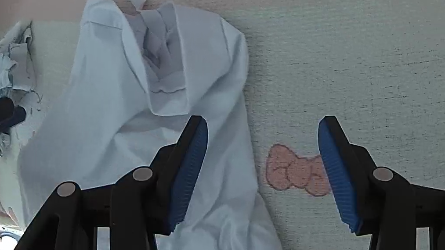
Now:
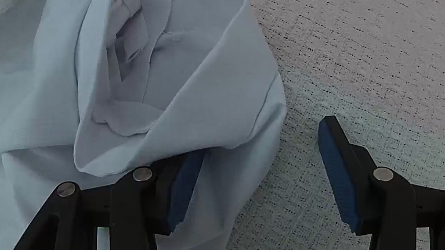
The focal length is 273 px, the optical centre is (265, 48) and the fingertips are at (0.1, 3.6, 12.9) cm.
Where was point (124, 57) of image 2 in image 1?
[153, 56]
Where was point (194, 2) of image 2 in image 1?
[172, 9]
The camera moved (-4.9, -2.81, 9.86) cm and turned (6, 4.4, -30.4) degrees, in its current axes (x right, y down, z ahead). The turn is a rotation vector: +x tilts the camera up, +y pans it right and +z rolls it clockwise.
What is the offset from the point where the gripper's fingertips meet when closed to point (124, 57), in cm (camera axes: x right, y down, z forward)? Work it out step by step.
In image 1: (153, 56)
Lens distortion: too large to triangulate
Depth by eye ≈ 13.9 cm
Right of the camera ≈ -7.9 cm
Down from the camera ≈ 0.5 cm
Offset = (right, down, depth) - fingertips = (-7.9, 0.5, 13.9) - (0.1, 3.6, 12.9) = (-8.0, -3.1, 1.0) cm
Is that point where the fingertips would close? no
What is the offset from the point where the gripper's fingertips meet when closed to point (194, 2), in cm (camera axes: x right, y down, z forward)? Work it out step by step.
In image 1: (172, 9)
Lens distortion: too large to triangulate
Depth by eye ≈ 15.1 cm
Right of the camera = (x - centre x) × depth / focal length = (194 - 265) × 15.1 / 273 = -3.9 cm
Down from the camera = (y - centre y) × depth / focal length = (2 - 48) × 15.1 / 273 = -2.5 cm
Offset = (right, down, depth) - fingertips = (-3.9, -2.5, 15.1) - (0.1, 3.6, 12.9) = (-4.0, -6.1, 2.2) cm
Is that point where the fingertips would close? no
